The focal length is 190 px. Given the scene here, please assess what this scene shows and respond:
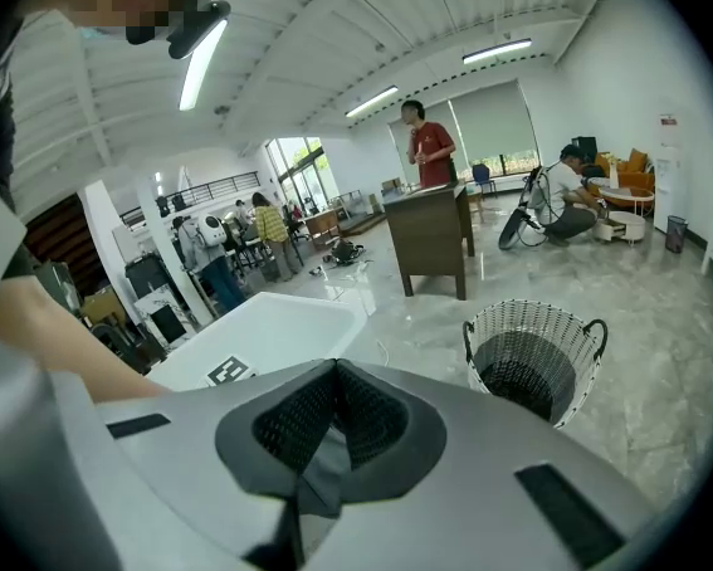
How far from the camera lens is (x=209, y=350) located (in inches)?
27.26

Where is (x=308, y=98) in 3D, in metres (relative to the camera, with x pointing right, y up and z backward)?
(-0.775, 3.272, -2.406)

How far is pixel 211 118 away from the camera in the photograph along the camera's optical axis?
70.55 inches

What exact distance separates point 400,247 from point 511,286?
858 millimetres

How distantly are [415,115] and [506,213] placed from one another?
83.39 inches

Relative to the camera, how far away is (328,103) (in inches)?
110.08

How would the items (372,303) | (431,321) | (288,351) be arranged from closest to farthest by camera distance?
(288,351) < (431,321) < (372,303)

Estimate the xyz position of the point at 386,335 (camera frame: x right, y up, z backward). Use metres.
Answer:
(0.197, -0.323, -1.227)

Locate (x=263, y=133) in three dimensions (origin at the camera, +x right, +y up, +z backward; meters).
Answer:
(-1.723, 2.867, -2.729)

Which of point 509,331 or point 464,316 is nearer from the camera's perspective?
point 509,331

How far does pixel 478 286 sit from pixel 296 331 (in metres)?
1.312

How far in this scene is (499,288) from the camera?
1218mm

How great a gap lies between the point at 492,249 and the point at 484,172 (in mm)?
3000

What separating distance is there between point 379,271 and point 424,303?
32.93 inches

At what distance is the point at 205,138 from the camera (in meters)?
2.023

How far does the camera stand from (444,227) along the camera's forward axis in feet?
3.540

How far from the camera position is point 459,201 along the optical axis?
1.541 m

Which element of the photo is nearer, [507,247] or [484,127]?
[507,247]

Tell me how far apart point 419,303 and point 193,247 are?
2354 millimetres

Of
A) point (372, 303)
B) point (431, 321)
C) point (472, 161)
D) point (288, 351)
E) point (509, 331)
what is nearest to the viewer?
point (509, 331)

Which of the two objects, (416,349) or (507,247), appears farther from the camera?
(507,247)

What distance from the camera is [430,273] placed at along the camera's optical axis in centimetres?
129.2

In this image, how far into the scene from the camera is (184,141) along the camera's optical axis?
1.783 m
